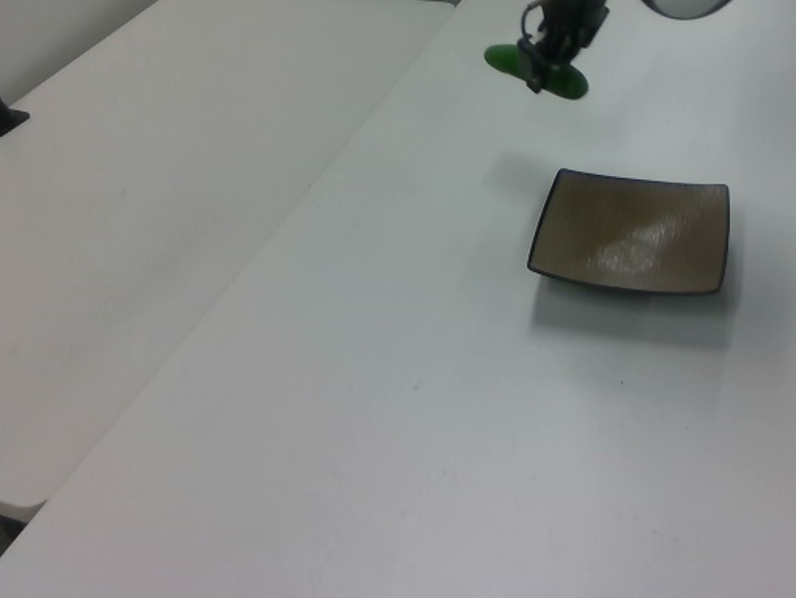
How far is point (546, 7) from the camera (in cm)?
110.9
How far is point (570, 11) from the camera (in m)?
1.09
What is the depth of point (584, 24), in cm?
110.5
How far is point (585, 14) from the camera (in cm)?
109.2
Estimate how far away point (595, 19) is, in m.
1.11
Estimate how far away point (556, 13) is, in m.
1.10
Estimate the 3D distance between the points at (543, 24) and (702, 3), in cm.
23.6
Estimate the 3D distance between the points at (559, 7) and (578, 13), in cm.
2.3
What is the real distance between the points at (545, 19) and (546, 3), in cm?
2.1
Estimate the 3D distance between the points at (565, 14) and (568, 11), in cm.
0.7
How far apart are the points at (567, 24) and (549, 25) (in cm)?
2.3
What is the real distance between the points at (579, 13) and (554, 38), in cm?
5.4
